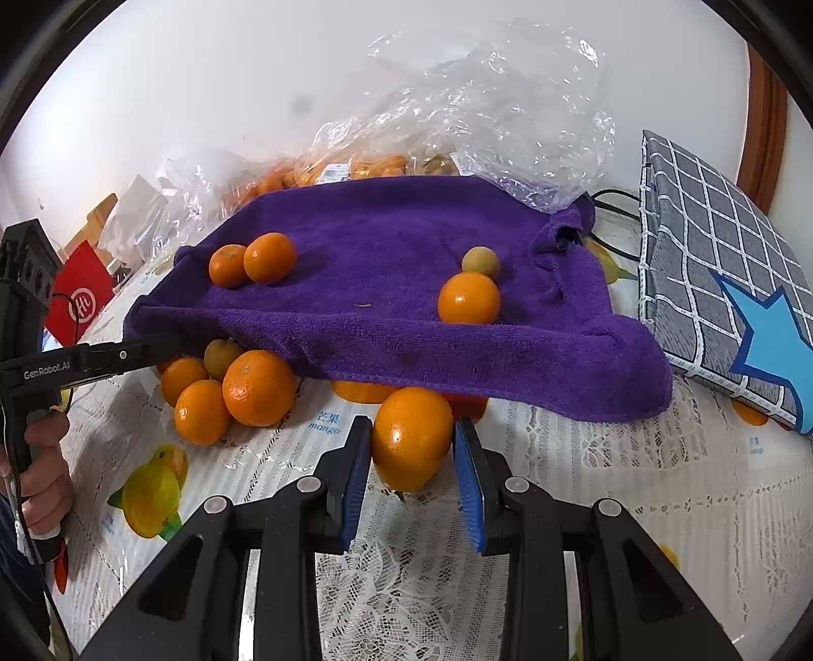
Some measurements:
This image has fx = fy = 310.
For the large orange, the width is 2.9 cm.
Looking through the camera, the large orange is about 10.6 cm away.
